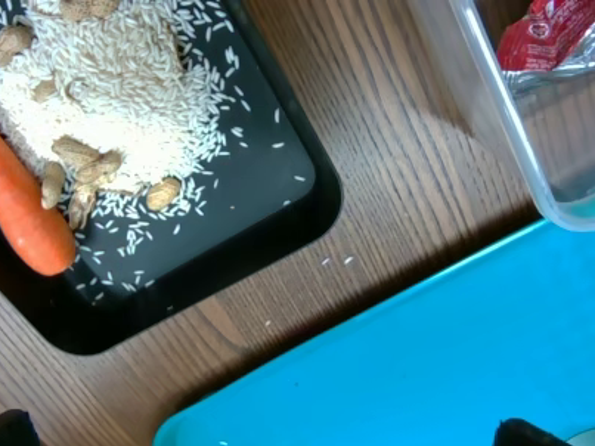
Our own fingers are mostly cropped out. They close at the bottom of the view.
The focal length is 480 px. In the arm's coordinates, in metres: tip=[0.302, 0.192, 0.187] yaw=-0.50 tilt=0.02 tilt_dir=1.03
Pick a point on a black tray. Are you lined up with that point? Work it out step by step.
Black tray: at (269, 211)
Where the gripper would land: (265, 180)
Offset right in the image ≈ 0.002 m
Offset up in the image ≈ -0.019 m
Image right, in the arm's axes = (cos(yaw), sin(yaw)) = (cos(-0.50), sin(-0.50)) = (0.878, -0.479)
Image up, in the arm's axes = (-sin(yaw), cos(yaw)) = (0.479, 0.878)
Move = offset right · image right + offset up · image up = 0.002 · (0.878, -0.479) + (-0.019) · (0.479, 0.878) = (-0.007, -0.018) m
Target = tip + move = (0.302, 0.192) + (-0.007, -0.018) = (0.295, 0.174) m
Length of the move = √((-0.007)² + (-0.018)²) = 0.019 m
Lined up (within 0.02 m)? 0.019 < 0.02, so yes
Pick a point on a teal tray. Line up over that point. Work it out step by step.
Teal tray: at (567, 333)
Where the gripper would land: (265, 180)
Offset right in the image ≈ 0.199 m
Offset up in the image ≈ -0.099 m
Image right, in the arm's axes = (cos(yaw), sin(yaw)) = (cos(-0.50), sin(-0.50)) = (0.878, -0.479)
Image up, in the arm's axes = (-sin(yaw), cos(yaw)) = (0.479, 0.878)
Move = offset right · image right + offset up · image up = 0.199 · (0.878, -0.479) + (-0.099) · (0.479, 0.878) = (0.127, -0.182) m
Target = tip + move = (0.302, 0.192) + (0.127, -0.182) = (0.429, 0.010) m
Length of the move = √(0.127² + (-0.182)²) = 0.222 m
Lined up before moving (within 0.02 m)? 0.222 ≥ 0.02, so no
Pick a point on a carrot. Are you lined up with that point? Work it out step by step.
Carrot: at (36, 231)
Where the gripper would land: (265, 180)
Offset right in the image ≈ -0.122 m
Offset up in the image ≈ -0.022 m
Image right, in the arm's axes = (cos(yaw), sin(yaw)) = (cos(-0.50), sin(-0.50)) = (0.878, -0.479)
Image up, in the arm's axes = (-sin(yaw), cos(yaw)) = (0.479, 0.878)
Move = offset right · image right + offset up · image up = -0.122 · (0.878, -0.479) + (-0.022) · (0.479, 0.878) = (-0.118, 0.039) m
Target = tip + move = (0.302, 0.192) + (-0.118, 0.039) = (0.184, 0.231) m
Length of the move = √((-0.118)² + 0.039²) = 0.124 m
Lined up (within 0.02 m)? 0.124 ≥ 0.02, so no
